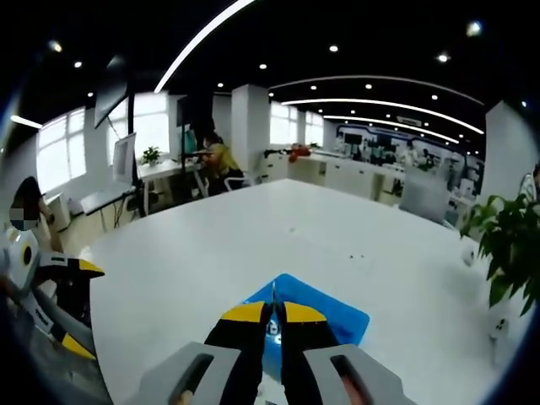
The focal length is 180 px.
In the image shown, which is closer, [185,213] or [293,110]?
[185,213]

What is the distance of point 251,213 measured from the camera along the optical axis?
0.659m

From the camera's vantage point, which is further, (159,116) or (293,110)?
(293,110)

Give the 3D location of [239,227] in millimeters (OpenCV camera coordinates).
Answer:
(-105, 40, 560)

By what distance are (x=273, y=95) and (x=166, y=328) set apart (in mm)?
5854

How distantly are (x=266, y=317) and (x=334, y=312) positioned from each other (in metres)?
0.210

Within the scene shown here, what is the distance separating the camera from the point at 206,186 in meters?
2.343

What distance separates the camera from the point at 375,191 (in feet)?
8.238

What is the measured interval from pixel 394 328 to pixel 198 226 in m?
0.597

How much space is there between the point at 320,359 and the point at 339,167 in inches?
108.83

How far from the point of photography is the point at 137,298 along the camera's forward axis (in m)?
0.256

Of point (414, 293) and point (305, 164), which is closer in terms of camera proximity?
point (414, 293)

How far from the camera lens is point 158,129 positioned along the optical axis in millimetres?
3344

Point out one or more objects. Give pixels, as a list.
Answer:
- potted plant (507, 253)

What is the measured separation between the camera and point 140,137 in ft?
10.092

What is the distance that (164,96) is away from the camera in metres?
3.076

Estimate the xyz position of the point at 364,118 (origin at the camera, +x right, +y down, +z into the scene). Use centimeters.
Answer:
(302.5, -317.8, 468.6)

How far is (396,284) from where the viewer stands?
31.5cm
